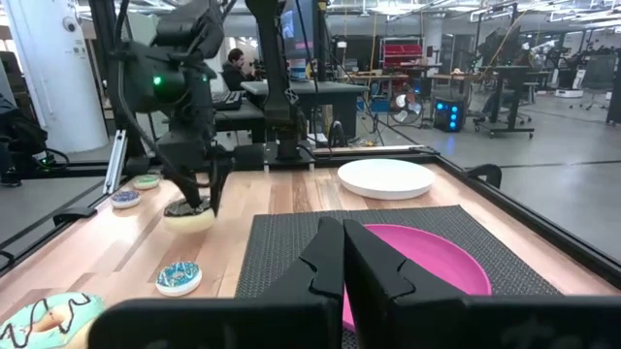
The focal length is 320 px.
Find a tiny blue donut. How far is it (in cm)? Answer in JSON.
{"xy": [179, 276], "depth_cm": 35.5}
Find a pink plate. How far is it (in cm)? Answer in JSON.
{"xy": [430, 250], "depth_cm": 39.8}
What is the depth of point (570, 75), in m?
3.763
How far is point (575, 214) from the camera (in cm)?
211.3
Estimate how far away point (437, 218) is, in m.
0.505
